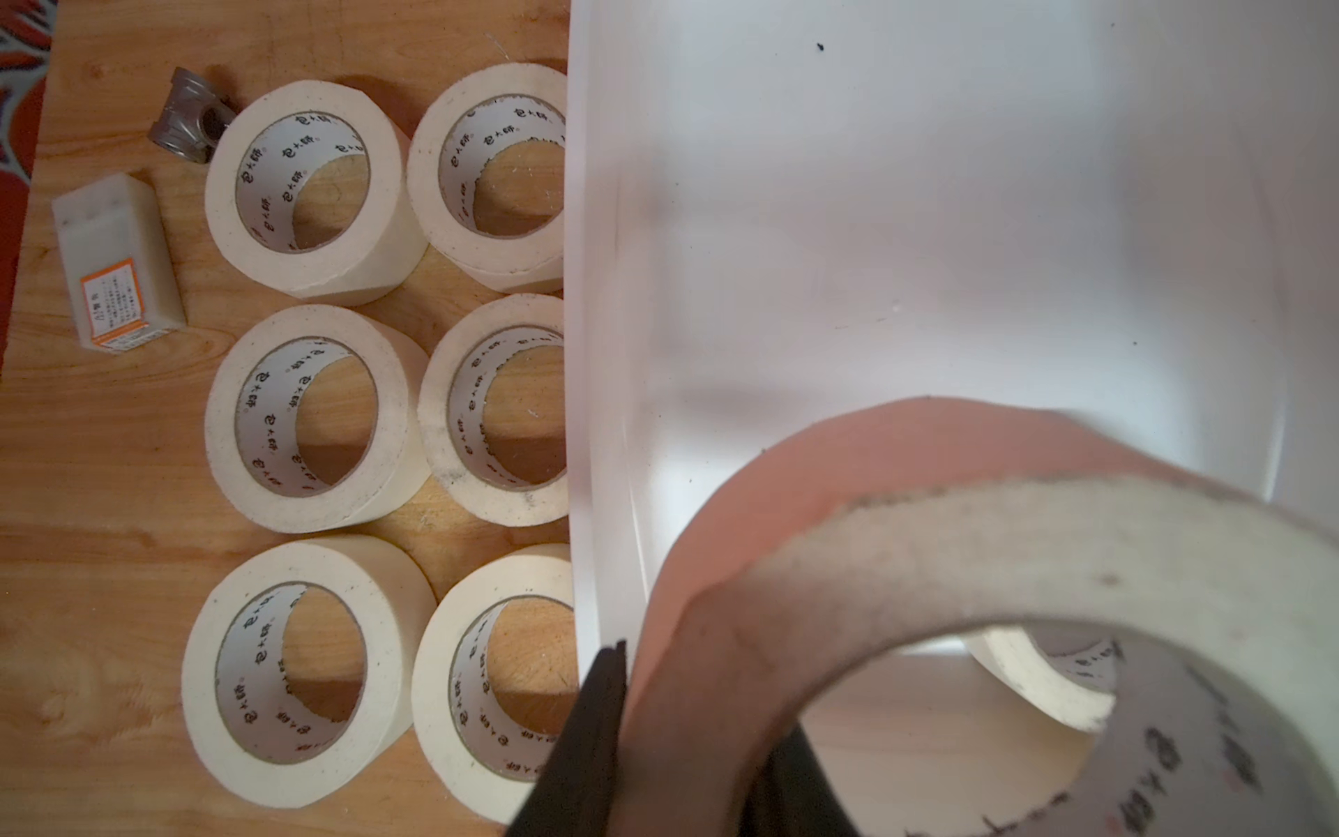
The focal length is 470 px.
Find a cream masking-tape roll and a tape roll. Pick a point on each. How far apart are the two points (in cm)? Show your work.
Cream masking-tape roll: at (304, 338), depth: about 25.6 cm
Tape roll: at (276, 754), depth: about 23.5 cm
Difference across the image: about 19.8 cm
Depth difference = 25.6 - 23.5 = 2.1 cm
Straight-line distance = sqrt(difference across the image^2 + depth difference^2) = sqrt(19.8^2 + 2.1^2) = 19.9 cm
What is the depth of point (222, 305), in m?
0.295
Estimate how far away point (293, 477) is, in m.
0.267
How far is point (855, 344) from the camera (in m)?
0.267
